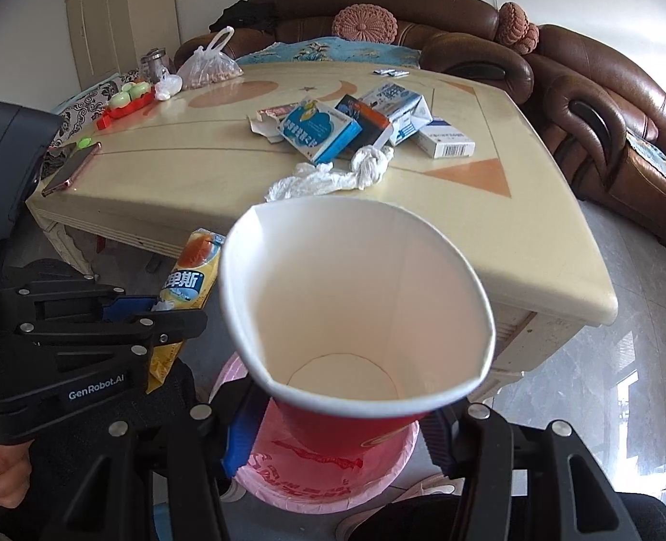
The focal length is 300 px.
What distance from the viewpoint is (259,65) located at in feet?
2.584

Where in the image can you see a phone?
(71, 166)

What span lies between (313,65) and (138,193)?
674mm

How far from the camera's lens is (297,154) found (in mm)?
317

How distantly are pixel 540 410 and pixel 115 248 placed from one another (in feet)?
4.815

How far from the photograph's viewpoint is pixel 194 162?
0.324m

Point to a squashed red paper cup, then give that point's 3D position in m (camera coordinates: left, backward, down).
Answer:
(352, 301), at (-0.007, -0.111, 0.012)

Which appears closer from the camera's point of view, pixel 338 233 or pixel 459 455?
pixel 459 455

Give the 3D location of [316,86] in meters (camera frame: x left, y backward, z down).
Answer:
(0.036, -0.525, -0.380)

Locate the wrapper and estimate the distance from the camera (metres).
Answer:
[188,274], 0.150 metres

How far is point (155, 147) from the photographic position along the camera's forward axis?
0.378m

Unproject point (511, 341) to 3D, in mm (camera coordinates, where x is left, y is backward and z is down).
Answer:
(-191, -267, 75)

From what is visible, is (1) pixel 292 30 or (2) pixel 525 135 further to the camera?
(1) pixel 292 30

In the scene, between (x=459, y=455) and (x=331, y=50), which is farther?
(x=331, y=50)

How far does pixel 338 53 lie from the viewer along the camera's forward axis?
1087 mm

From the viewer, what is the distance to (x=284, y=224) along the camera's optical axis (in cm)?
9.2

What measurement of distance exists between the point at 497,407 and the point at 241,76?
1075 mm

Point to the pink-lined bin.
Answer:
(323, 480)

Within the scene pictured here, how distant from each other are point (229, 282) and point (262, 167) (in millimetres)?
265

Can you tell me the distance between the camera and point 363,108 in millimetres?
284

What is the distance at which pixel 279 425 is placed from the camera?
0.515 metres
